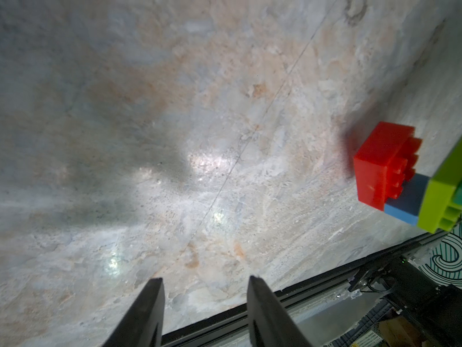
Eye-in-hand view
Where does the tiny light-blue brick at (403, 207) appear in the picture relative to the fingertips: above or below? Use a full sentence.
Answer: In the picture, the tiny light-blue brick at (403, 207) is above the fingertips.
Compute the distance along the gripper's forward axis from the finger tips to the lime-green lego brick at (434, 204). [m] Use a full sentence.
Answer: Ignoring sideways offset, the lime-green lego brick at (434, 204) is ahead of the fingertips along the gripper's pointing direction by 0.046 metres.
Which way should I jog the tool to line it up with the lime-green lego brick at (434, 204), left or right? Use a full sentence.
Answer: The side of the gripper that the lime-green lego brick at (434, 204) is on is the right.
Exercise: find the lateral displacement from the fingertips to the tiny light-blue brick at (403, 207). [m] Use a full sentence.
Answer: The lateral move that lines the hand up with the tiny light-blue brick at (403, 207) is 0.150 metres to the right.
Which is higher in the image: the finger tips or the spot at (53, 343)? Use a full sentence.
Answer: The finger tips are higher in the image.
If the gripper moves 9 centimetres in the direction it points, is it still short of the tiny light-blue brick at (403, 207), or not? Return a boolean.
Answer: False
